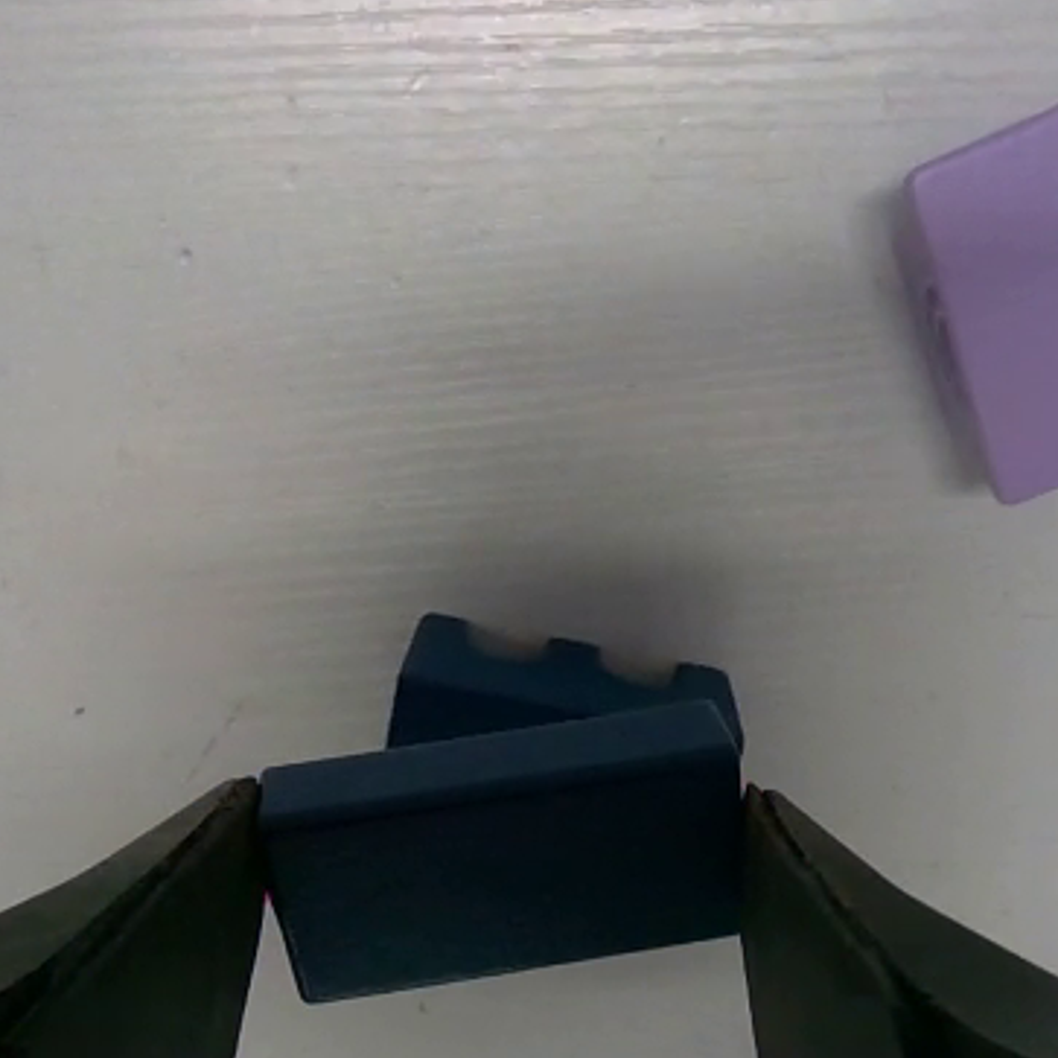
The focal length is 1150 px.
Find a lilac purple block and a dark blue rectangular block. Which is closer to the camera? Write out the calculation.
Lilac purple block: pixel (1047, 295), depth ≈ 16.4 cm
Dark blue rectangular block: pixel (502, 855), depth ≈ 14.2 cm
Compare the depths: 14.2 < 16.4
Closer: dark blue rectangular block
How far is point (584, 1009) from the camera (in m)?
0.251
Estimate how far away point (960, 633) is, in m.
0.212
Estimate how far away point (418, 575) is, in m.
0.210
